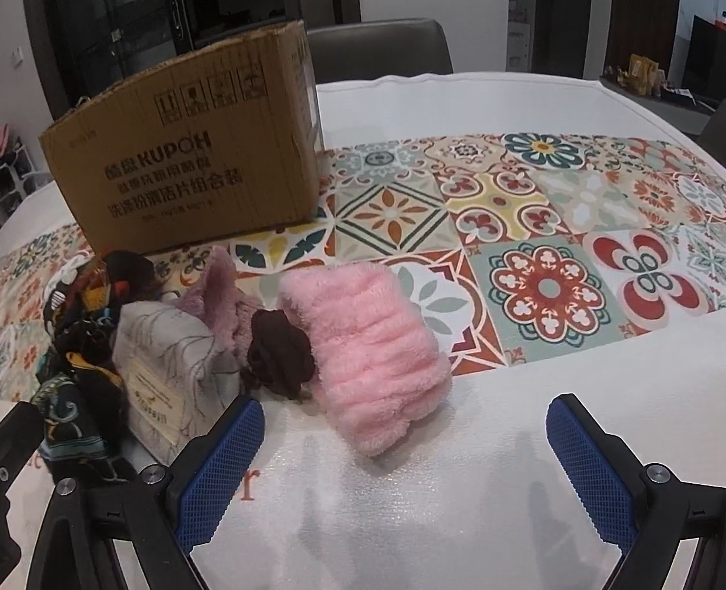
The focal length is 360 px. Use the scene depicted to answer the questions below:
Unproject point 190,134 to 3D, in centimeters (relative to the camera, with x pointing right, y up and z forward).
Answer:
(-12.5, 11.1, 21.5)

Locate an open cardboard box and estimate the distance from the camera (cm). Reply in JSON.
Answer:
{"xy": [190, 167], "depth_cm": 23.4}

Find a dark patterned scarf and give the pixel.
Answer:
[79, 360]

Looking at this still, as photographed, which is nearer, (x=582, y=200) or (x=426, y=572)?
(x=426, y=572)

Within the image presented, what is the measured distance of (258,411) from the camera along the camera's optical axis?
11.2cm

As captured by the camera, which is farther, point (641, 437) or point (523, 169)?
point (523, 169)

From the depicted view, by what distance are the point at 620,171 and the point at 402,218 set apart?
25.7 cm

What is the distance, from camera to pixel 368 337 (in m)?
0.15

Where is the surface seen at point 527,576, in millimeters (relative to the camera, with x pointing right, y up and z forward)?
(67, -123, 108)

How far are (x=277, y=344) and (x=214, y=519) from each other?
0.299 ft

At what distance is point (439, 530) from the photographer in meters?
0.13

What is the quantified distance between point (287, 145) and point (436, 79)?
0.45m

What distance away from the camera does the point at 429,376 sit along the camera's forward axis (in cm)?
14.4

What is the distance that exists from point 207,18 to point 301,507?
392.6 cm

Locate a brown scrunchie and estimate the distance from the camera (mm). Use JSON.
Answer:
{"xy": [280, 354], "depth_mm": 159}

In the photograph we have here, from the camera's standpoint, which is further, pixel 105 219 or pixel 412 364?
pixel 105 219

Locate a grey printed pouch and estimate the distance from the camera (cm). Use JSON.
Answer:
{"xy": [166, 360], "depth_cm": 15.4}

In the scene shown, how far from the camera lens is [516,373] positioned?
0.18 metres

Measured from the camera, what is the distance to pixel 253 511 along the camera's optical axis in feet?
0.48

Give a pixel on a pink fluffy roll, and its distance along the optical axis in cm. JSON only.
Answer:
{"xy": [371, 349], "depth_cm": 14.9}

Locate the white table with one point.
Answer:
(575, 389)

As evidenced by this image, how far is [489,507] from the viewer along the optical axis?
5.27 inches

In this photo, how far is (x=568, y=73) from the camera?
2.29 meters
